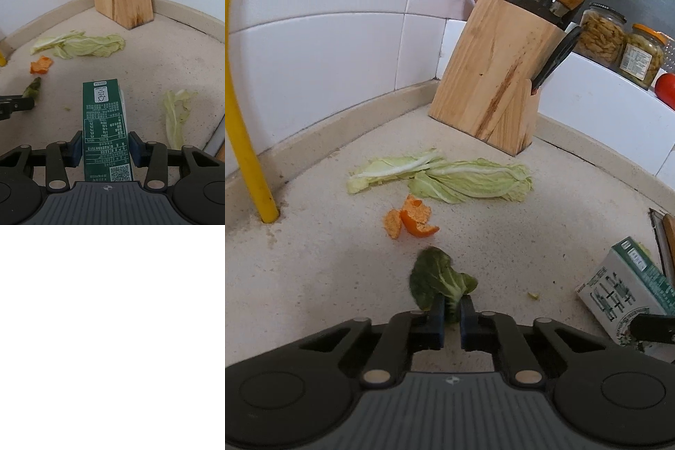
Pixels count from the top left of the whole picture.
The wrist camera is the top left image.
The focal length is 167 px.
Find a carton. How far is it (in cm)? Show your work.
Position in the image: (104, 124)
Endpoints: (83, 133), (126, 129)
Apparent size = √((126 - 83)² + (133 - 129)²) = 43 px
Physical size ≈ 3.4 cm
Depth = focal length × physical size / apparent size = 167 × 3.4 / 43 = 13.2 cm
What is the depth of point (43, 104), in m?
0.243
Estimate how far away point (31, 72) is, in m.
0.282
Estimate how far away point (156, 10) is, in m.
0.366
